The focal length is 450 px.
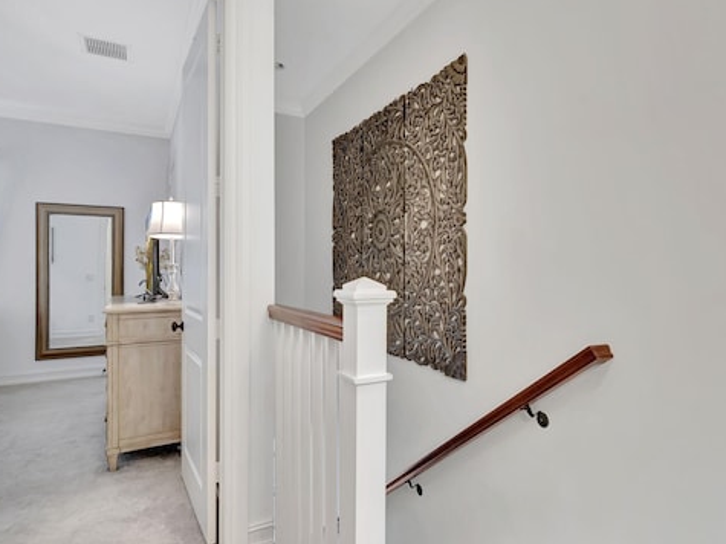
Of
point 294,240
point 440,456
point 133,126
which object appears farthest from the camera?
point 133,126

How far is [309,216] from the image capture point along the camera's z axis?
413 centimetres

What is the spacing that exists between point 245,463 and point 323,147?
110 inches

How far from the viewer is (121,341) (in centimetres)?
276

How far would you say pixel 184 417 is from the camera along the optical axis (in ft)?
8.18

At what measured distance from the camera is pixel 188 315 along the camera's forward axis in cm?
239

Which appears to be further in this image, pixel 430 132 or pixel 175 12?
pixel 175 12

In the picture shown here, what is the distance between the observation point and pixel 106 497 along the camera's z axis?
2.40 metres

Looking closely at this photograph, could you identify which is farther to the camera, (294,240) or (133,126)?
(133,126)

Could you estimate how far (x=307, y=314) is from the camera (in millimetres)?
1489

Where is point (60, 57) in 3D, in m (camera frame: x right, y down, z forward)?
(-2.33, -1.66, 3.74)

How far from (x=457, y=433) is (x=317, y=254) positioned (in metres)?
2.15

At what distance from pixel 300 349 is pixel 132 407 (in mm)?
1797

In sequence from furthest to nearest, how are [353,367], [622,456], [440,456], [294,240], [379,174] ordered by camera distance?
[294,240]
[379,174]
[440,456]
[622,456]
[353,367]

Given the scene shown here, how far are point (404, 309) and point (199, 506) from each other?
1.41 m

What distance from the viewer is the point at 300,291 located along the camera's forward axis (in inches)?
165

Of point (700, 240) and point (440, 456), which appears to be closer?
point (700, 240)

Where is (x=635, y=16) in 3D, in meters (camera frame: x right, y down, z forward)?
(0.91, -0.85, 1.48)

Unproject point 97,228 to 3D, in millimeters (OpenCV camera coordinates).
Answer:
(-2927, -474, 5276)

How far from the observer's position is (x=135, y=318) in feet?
9.22

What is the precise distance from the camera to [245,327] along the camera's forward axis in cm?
181

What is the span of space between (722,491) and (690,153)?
988 mm

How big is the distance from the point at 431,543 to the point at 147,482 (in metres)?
1.60
